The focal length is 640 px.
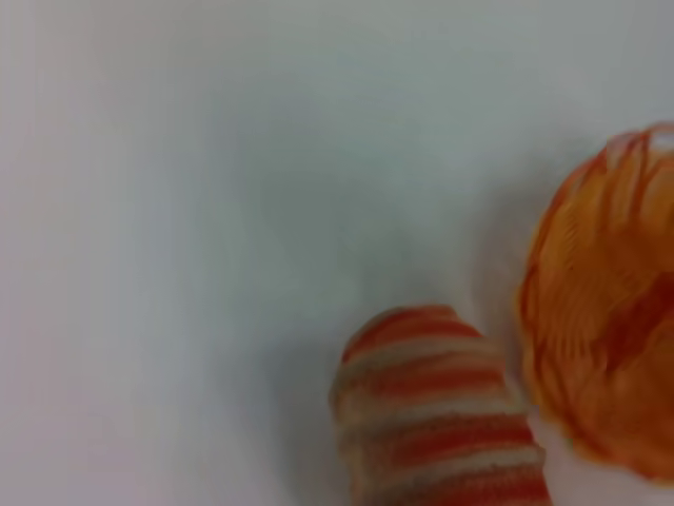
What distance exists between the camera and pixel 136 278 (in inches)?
10.08

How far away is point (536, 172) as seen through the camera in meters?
0.361

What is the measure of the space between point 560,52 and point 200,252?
0.281m

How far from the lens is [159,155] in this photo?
0.284 m

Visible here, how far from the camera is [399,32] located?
0.372m

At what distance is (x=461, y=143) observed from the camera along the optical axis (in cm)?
35.1

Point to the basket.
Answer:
[606, 338]

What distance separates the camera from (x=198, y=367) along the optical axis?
249mm

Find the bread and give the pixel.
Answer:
(437, 421)

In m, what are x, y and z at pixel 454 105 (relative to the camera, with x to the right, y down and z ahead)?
(0.070, -0.084, 0.362)

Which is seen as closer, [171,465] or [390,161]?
[171,465]

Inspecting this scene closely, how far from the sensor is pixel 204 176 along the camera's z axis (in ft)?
0.942

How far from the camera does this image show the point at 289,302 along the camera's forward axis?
274mm

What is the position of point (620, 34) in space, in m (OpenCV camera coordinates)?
(0.201, -0.153, 0.448)

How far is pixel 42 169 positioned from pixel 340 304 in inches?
5.32

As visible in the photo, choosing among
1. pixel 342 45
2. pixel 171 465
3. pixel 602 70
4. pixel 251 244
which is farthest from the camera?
pixel 602 70

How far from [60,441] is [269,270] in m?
0.104

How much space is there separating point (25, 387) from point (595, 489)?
23.5 centimetres

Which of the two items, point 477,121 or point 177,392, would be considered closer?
point 177,392
